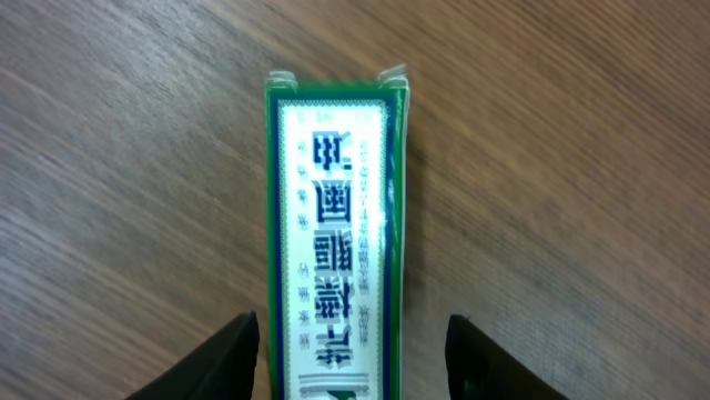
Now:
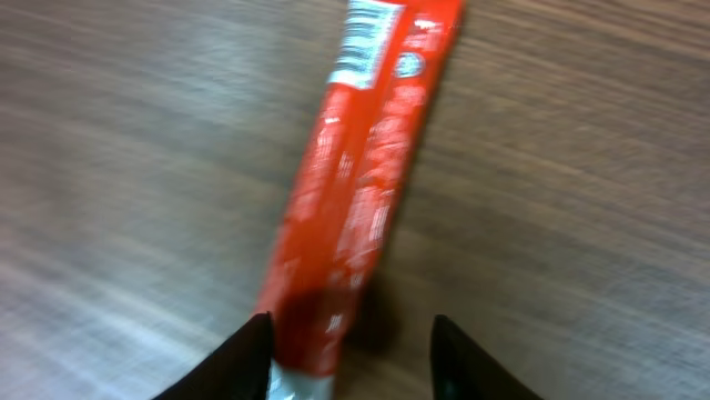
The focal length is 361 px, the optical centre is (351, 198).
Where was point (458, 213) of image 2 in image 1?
out of view
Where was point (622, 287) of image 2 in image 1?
[58, 223]
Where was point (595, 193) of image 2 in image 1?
[55, 121]
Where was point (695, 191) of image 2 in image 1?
[156, 141]
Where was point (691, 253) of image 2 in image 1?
[135, 202]
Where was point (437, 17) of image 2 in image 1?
out of view
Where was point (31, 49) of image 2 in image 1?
out of view
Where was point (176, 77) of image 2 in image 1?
out of view
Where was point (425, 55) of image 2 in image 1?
out of view
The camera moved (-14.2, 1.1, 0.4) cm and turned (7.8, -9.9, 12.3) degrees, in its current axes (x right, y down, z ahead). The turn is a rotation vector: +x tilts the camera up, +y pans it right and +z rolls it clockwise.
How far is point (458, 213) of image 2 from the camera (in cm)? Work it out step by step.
In image 1: out of view, so can't triangulate
Depth ~ 11.4 cm
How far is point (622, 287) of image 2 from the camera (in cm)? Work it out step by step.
In image 1: (58, 223)
Lens distortion: small
Without the rotation = (58, 223) rotated by (-7.8, 9.9, -12.3) degrees = (158, 318)
Shift in x = 158 - 622 = -464 px
Pixels from centre = 158 - 351 = -193 px
Depth = (focal length * move right - pixels from centre * move ahead) / shift = (361 * (-14.2) - (-193) * 0.4) / (-464) = (-5126.2 - (-77.2)) / (-464) = -5049 / (-464) = 10.9 cm
